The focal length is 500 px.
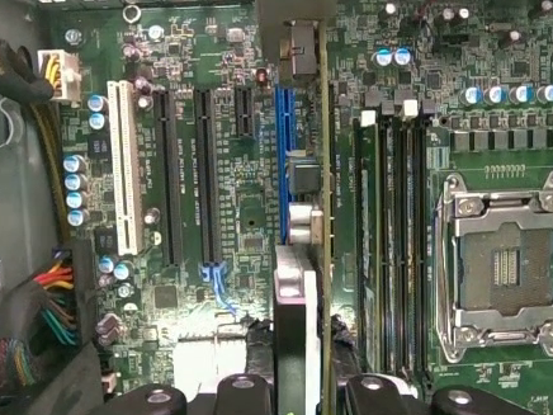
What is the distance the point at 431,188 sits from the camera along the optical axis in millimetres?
263

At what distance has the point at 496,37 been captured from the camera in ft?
0.835

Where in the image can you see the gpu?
(297, 314)

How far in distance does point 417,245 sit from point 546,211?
7.2 centimetres

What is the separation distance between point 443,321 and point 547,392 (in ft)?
0.246

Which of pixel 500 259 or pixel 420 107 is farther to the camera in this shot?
pixel 500 259

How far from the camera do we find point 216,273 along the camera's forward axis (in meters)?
0.254

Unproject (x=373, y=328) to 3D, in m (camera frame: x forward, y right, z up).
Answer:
(0.269, 0.052, -0.064)

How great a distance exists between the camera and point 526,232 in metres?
0.266

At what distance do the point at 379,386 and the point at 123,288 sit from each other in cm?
18.3

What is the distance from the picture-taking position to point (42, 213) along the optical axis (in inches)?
9.67

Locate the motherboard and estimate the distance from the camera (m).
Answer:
(201,59), 0.252 m

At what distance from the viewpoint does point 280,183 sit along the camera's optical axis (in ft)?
0.844

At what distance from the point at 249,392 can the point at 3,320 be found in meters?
0.138

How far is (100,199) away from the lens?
25.8cm

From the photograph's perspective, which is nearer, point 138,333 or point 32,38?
point 32,38

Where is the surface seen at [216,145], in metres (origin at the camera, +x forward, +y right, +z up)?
(0.257, -0.031, 0.032)

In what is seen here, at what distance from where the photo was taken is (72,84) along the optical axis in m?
0.238
